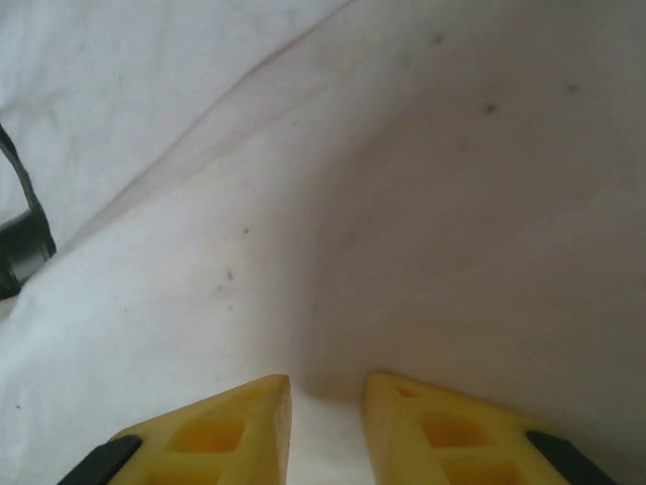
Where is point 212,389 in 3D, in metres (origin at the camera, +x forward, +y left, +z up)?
(0.121, 0.034, -0.043)

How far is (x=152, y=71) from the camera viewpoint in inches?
4.49

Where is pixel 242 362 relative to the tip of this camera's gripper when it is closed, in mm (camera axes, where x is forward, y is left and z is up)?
(20, 25, 2)

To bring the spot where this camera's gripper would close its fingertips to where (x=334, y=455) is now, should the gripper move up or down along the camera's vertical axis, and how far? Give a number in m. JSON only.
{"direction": "down", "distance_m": 0.018}

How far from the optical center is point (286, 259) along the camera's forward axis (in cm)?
10.0

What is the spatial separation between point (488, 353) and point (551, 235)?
0.026 meters

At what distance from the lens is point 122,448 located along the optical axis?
2.40 inches

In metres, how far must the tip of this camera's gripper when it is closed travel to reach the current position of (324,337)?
0.013

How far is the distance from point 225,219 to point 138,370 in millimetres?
72

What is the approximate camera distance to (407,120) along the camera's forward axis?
79mm

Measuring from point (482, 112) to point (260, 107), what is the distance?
0.169 ft

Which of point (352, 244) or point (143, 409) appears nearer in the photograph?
point (352, 244)

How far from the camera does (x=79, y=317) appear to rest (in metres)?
0.157

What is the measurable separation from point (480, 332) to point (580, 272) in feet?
0.068

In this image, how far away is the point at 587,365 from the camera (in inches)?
2.72

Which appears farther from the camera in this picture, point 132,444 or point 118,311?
point 118,311

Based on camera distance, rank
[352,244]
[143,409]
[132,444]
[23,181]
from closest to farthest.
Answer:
[132,444]
[352,244]
[143,409]
[23,181]

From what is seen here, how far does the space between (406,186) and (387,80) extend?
2.2 centimetres

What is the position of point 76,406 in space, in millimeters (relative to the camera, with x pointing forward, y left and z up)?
(169, 106, -68)

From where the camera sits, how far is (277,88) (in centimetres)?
9.4

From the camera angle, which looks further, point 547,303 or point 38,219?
point 38,219

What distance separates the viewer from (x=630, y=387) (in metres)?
0.067

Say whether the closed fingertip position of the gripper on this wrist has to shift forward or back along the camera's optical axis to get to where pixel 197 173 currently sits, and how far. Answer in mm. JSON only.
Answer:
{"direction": "forward", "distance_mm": 18}

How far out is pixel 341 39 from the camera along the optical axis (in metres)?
0.083

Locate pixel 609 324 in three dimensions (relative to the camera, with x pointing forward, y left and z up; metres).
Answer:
(0.067, -0.048, -0.013)

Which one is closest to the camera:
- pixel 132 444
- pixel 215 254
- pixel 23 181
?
pixel 132 444

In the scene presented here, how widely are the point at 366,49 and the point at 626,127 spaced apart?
0.158 ft
